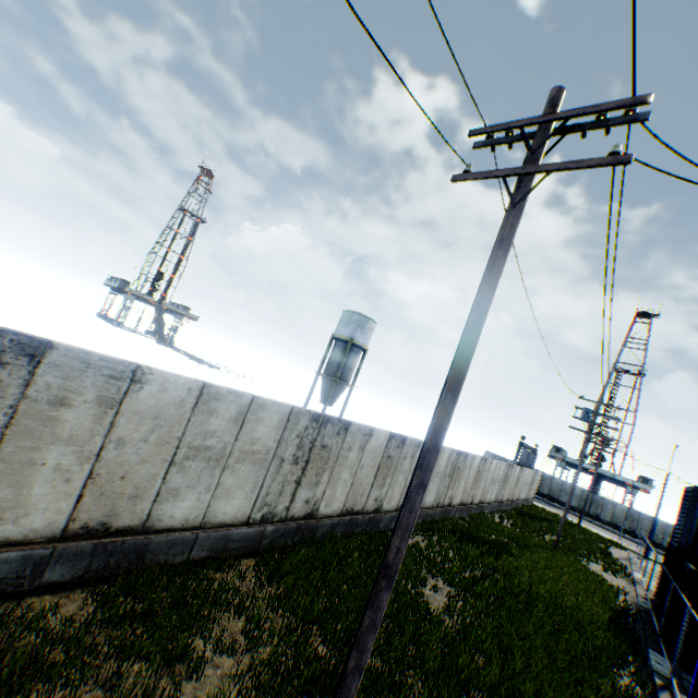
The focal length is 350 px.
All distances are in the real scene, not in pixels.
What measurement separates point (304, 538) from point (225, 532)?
114 inches

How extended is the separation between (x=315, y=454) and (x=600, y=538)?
35786mm

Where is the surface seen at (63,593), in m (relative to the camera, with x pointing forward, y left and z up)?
(5.59, 4.57, -3.92)

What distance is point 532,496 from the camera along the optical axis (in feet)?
119

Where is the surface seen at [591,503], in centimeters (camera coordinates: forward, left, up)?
(4672, -3248, -2066)

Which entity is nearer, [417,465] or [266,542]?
[417,465]

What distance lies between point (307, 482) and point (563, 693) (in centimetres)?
715

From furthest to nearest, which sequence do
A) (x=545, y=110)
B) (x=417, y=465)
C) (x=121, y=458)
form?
(x=121, y=458) → (x=545, y=110) → (x=417, y=465)

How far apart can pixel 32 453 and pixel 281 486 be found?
204 inches

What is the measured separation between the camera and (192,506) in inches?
278

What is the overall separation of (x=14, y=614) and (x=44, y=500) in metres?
1.43

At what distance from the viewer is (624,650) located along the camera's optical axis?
10.7 meters

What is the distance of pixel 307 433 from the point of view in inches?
357

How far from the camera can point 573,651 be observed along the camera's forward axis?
921 centimetres

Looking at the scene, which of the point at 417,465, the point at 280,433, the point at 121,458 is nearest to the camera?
the point at 417,465

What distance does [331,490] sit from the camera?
10.4 metres

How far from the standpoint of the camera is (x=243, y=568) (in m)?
7.99

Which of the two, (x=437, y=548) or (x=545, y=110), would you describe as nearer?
(x=545, y=110)

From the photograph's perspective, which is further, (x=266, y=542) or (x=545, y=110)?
(x=266, y=542)

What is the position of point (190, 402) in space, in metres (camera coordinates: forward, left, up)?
(6.55, 2.98, -1.01)

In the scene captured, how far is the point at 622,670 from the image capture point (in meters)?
9.52

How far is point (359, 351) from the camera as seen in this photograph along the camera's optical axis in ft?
127

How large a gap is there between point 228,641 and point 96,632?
2.00 m
